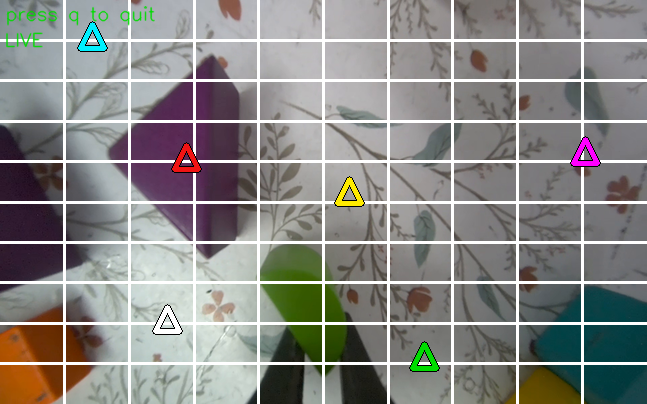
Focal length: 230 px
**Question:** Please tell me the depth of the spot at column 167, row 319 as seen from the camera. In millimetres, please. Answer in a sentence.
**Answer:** I'd say 95 millimetres.

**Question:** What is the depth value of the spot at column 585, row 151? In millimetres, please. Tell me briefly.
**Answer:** About 108 millimetres.

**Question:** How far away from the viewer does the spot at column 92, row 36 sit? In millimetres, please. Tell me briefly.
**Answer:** About 91 millimetres from the camera.

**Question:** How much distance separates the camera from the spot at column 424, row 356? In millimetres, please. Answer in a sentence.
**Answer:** Its depth is about 104 millimetres.

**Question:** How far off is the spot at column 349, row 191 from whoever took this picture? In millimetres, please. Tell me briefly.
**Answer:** 100 millimetres, roughly.

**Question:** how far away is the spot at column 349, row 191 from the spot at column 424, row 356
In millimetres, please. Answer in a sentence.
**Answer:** It comes to 79 millimetres.

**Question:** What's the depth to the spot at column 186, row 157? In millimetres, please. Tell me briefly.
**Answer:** Roughly 66 millimetres from the viewpoint.

